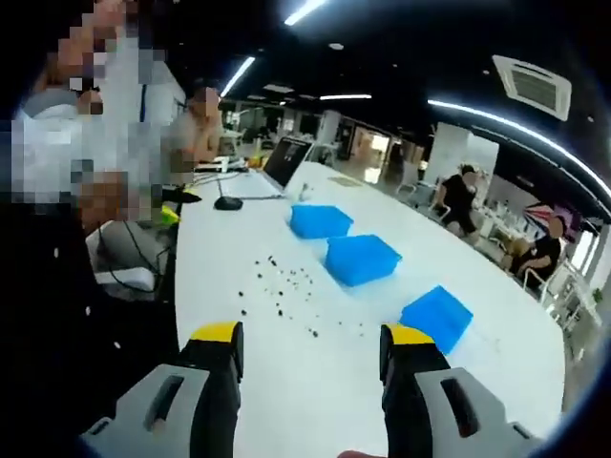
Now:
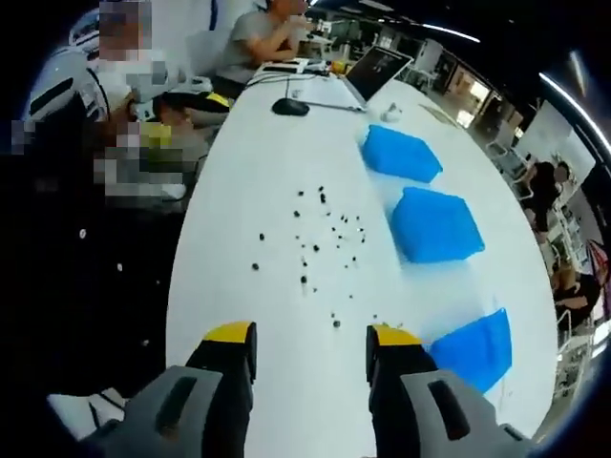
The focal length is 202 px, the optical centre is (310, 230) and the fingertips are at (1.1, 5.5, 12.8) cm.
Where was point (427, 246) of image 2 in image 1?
[358, 273]
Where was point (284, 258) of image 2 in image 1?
[261, 303]
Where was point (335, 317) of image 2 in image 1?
[313, 331]
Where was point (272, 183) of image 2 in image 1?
[234, 259]
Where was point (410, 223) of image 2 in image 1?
[340, 263]
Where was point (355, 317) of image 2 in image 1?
[325, 328]
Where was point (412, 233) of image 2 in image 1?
[344, 268]
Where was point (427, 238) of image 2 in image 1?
[356, 267]
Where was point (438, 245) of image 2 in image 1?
[366, 269]
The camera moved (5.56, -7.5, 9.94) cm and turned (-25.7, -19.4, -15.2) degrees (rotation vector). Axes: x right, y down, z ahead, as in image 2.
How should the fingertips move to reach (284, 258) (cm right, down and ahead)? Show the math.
In image 1: (261, 303)
Lens distortion: too large to triangulate
Estimated depth ≈ 25.8 cm
Right of the camera = (x - centre x) · depth / focal length = (284 - 310) · 25.8 / 202 = -3.3 cm
Down from the camera = (y - centre y) · depth / focal length = (258 - 230) · 25.8 / 202 = 3.6 cm
Offset = (right, down, depth) - fingertips = (-3.3, 3.6, 25.8) - (1.1, 5.5, 12.8) = (-4.4, -1.9, 13.0) cm
Would the fingertips close on that exact spot? no
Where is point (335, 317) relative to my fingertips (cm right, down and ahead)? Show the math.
In image 1: (313, 331)
Lens distortion: small
With the camera's turn undone = (313, 331) rotated by (25.7, 19.4, 15.2) degrees = (367, 242)
Parallax in y = 242 - 317 = -75 px
Pixels from centre = 242 - 230 = 12 px
Depth = (focal length · move down - pixels from centre · move ahead) / parallax = (202 · (-7.5) - 12 · 9.94) / (-75) = (-1515 - 119.28) / (-75) = -1634.28 / (-75) = 21.8 cm
Right of the camera ≈ 3.0 cm
Down from the camera ≈ 10.2 cm
Offset = (right, down, depth) - fingertips = (3.0, 10.2, 21.8) - (1.1, 5.5, 12.8) = (1.9, 4.7, 9.0) cm
Would the fingertips close on that exact spot? no
